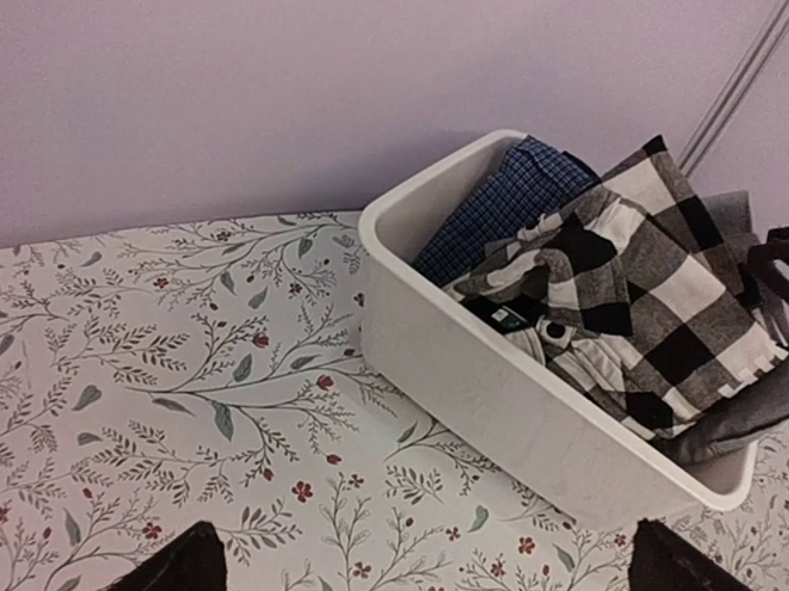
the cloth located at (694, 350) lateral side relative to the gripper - right
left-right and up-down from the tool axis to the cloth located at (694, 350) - right by 178 millimetres and down by 58 millimetres
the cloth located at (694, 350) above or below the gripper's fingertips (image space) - above
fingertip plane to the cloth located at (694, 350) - 185 millimetres
